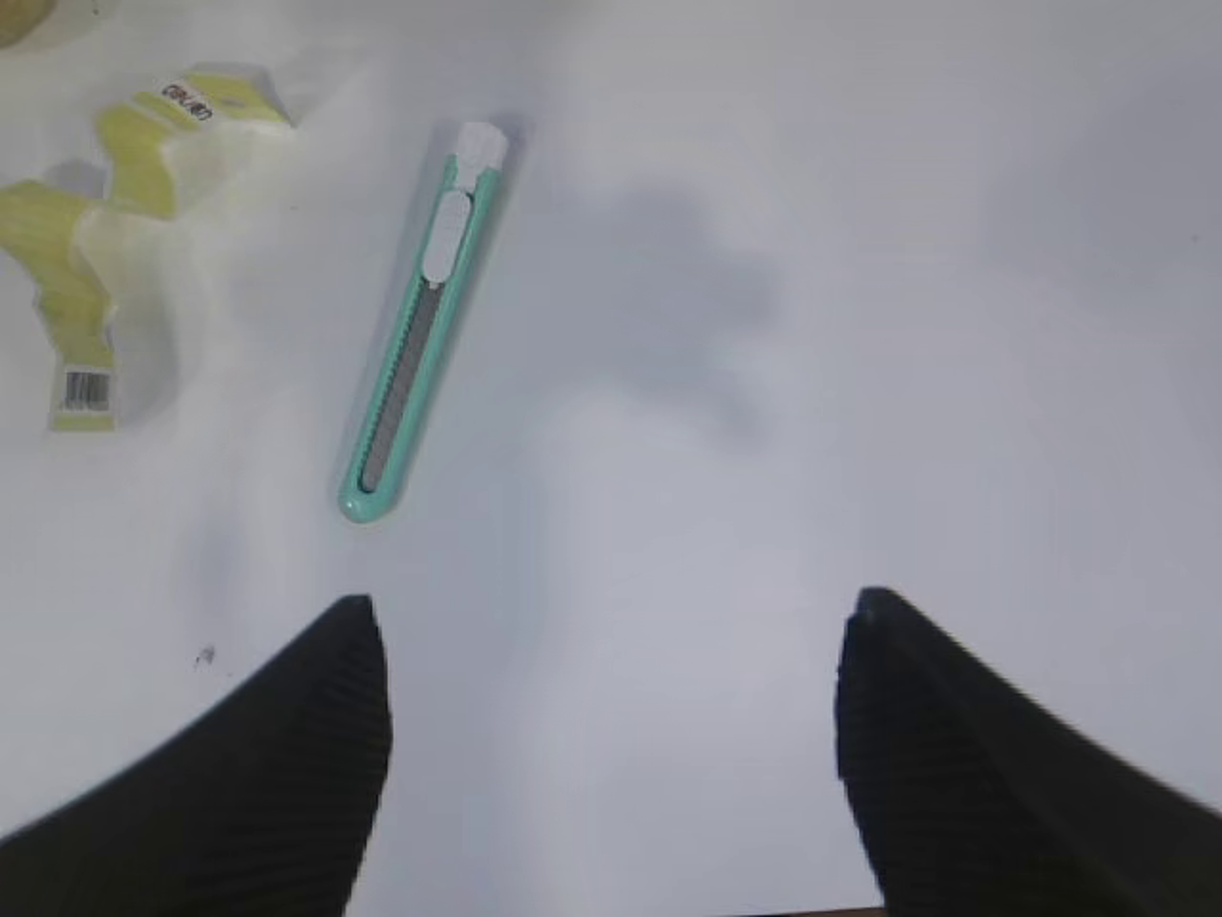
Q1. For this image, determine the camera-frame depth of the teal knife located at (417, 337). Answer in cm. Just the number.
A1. 28.5

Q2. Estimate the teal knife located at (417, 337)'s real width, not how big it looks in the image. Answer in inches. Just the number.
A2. 0.7

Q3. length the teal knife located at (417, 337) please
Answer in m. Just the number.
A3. 0.126

